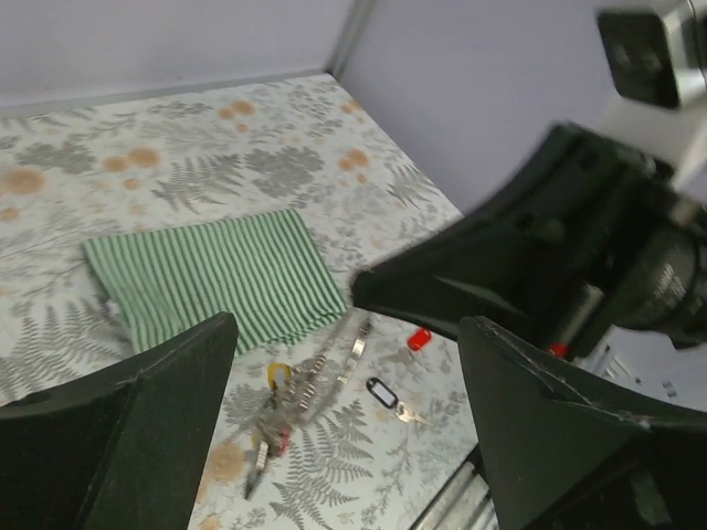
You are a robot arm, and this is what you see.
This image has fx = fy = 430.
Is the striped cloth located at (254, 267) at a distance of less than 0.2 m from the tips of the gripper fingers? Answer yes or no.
no
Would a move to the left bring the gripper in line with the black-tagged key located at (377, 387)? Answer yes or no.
no
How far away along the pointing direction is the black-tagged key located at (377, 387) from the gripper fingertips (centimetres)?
15.8
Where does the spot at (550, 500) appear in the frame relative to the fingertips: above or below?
below
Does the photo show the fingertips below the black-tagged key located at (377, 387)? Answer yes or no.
no
